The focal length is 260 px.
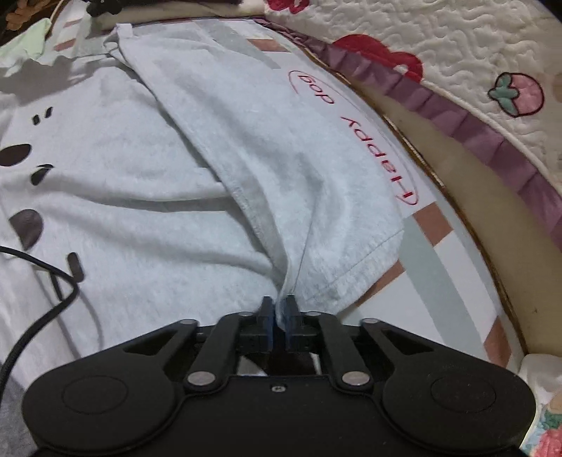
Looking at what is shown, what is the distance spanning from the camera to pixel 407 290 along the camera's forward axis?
0.728 feet

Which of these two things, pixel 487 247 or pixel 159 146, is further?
pixel 487 247

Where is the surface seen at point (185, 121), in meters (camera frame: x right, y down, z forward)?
(-0.086, -0.115, 0.215)

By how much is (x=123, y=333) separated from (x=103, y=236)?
0.073 metres

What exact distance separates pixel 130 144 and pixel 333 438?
0.835ft

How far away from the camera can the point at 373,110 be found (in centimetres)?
36.3

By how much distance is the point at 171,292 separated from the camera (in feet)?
0.533

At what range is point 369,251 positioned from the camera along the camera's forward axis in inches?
6.59

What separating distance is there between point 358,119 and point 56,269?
0.391 m

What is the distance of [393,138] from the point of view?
1.117 feet

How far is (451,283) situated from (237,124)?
0.277 metres

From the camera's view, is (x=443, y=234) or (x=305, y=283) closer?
(x=305, y=283)

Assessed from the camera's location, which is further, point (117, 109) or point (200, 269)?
point (117, 109)

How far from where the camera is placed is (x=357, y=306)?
20.0cm

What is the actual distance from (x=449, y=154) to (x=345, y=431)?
0.382 metres

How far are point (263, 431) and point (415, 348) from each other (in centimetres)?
5.6

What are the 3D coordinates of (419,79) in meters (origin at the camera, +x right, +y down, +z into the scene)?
(0.205, -0.240, 0.282)

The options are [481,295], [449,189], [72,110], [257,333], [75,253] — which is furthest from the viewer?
[449,189]

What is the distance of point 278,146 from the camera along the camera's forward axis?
0.669 feet

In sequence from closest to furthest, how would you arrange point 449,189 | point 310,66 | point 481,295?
point 481,295
point 449,189
point 310,66

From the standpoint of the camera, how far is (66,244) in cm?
15.0

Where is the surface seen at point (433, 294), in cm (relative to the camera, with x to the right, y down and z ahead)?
(16.0, 5.1, 23.1)

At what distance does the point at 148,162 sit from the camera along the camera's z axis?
0.649ft
